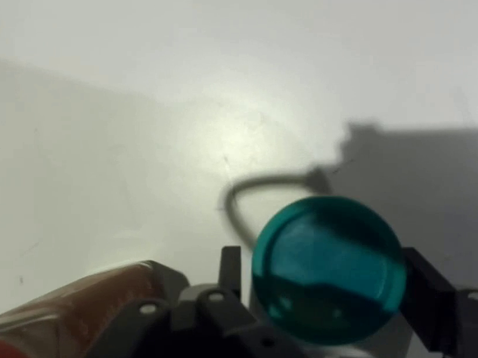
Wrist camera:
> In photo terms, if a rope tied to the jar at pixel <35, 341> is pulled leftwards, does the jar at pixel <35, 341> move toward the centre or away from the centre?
away from the centre
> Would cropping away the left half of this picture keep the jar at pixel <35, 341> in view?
no
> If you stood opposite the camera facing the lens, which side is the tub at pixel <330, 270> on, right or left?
left
